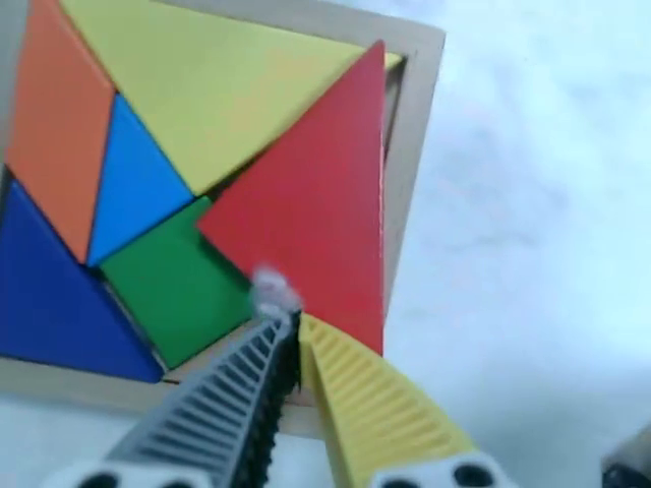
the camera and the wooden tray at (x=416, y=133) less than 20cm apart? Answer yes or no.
Yes
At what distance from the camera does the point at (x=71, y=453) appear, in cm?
13.5cm
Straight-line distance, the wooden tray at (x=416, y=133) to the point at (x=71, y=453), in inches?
5.3in
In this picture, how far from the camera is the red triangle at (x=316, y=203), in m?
0.118m
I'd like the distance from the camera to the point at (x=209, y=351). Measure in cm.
12.7cm
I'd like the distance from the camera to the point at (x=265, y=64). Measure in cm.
12.4cm
